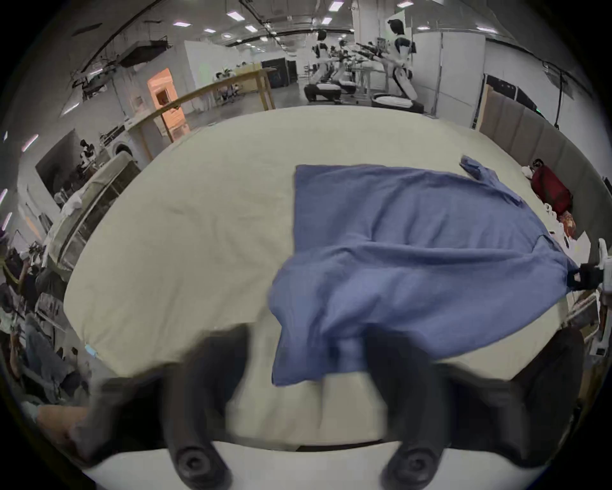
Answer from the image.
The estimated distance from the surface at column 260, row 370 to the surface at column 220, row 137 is 77.8 cm.
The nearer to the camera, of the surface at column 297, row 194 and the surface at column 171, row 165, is the surface at column 297, row 194.
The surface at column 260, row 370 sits 15.0 cm from the camera.
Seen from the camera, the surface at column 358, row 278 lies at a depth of 18.9 cm.
